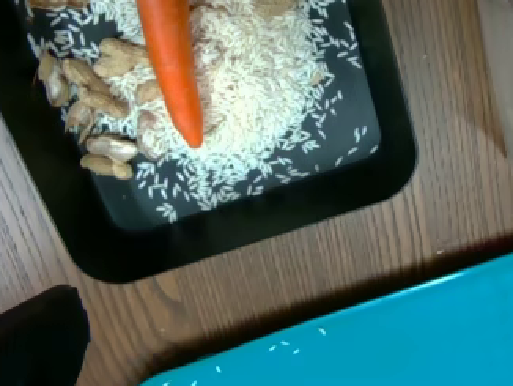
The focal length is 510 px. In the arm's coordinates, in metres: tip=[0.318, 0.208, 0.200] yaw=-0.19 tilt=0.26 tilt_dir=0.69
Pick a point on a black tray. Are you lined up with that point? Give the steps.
Black tray: at (125, 244)
Going straight down, the gripper lands at: (270, 104)
Gap right in the picture ≈ -0.085 m
Gap up in the picture ≈ -0.079 m
Picture right, in the arm's axes = (cos(yaw), sin(yaw)) = (cos(-0.19), sin(-0.19)) = (0.982, -0.189)
Picture up, in the arm's axes = (-sin(yaw), cos(yaw)) = (0.189, 0.982)
Move = gap right · picture right + gap up · picture up = -0.085 · (0.982, -0.189) + (-0.079) · (0.189, 0.982) = (-0.098, -0.062) m
New position = tip + move = (0.318, 0.208) + (-0.098, -0.062) = (0.220, 0.146) m
Distance to move = √((-0.098)² + (-0.062)²) = 0.116 m
Lined up (within 0.02 m)? 0.116 ≥ 0.02, so no
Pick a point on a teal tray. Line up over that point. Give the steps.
Teal tray: at (449, 347)
Going straight down, the gripper lands at: (270, 104)
Gap right in the picture ≈ 0.120 m
Gap up in the picture ≈ -0.175 m
Picture right, in the arm's axes = (cos(yaw), sin(yaw)) = (cos(-0.19), sin(-0.19)) = (0.982, -0.189)
Picture up, in the arm's axes = (-sin(yaw), cos(yaw)) = (0.189, 0.982)
Move = gap right · picture right + gap up · picture up = 0.120 · (0.982, -0.189) + (-0.175) · (0.189, 0.982) = (0.085, -0.195) m
New position = tip + move = (0.318, 0.208) + (0.085, -0.195) = (0.403, 0.013) m
Distance to move = √(0.085² + (-0.195)²) = 0.213 m
Already lined up (within 0.02 m)? 0.213 ≥ 0.02, so no
